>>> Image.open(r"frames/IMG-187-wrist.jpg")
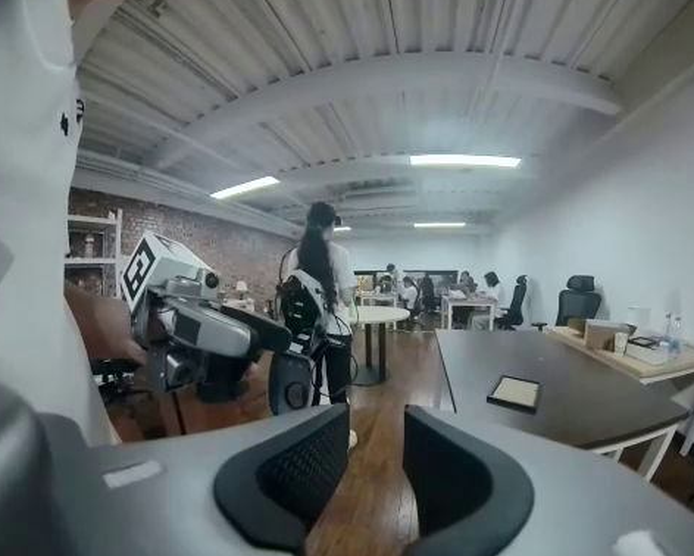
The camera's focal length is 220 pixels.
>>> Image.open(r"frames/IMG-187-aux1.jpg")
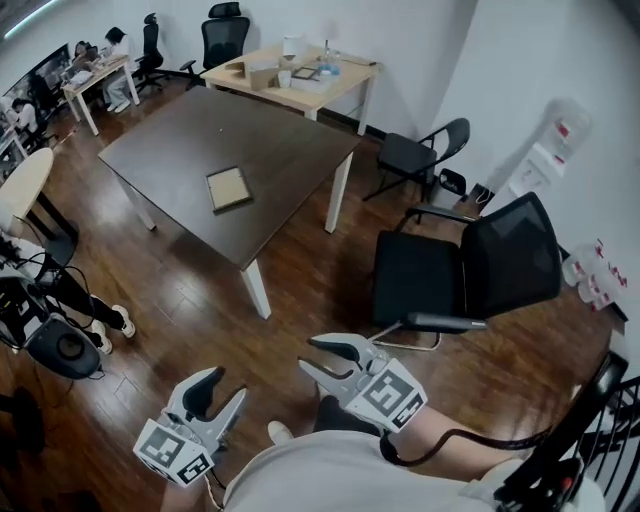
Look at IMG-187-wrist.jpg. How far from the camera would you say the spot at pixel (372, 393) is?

1.84 m

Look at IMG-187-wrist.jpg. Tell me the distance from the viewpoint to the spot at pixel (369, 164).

2.85 m

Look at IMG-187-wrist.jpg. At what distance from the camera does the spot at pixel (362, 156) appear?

2.89 m

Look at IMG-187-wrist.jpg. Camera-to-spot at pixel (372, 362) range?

2.46 m

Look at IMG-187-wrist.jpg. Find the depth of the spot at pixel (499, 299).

2.70 m

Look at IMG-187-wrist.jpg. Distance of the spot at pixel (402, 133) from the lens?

2.32 m

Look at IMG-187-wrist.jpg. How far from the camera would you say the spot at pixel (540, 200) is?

2.33 m

